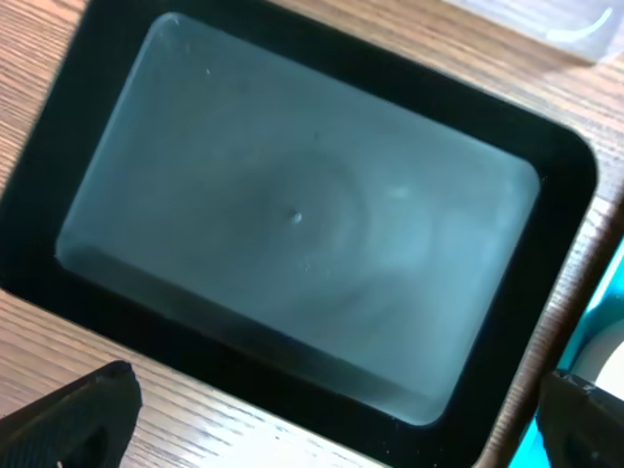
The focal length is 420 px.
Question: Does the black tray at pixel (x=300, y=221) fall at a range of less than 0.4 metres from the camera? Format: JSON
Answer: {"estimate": true}

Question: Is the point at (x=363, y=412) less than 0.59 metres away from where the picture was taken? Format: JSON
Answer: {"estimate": true}

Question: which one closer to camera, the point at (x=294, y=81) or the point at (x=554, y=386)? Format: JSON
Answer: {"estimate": "point at (x=554, y=386)"}

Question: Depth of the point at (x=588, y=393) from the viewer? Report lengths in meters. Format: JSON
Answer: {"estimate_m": 0.075}

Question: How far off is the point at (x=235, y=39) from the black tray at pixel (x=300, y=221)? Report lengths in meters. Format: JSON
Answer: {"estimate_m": 0.117}

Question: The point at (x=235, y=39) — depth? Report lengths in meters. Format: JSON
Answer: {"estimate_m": 0.258}

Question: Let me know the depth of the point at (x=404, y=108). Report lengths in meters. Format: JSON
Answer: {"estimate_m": 0.246}

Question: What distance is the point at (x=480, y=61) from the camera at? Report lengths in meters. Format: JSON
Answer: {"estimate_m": 0.243}

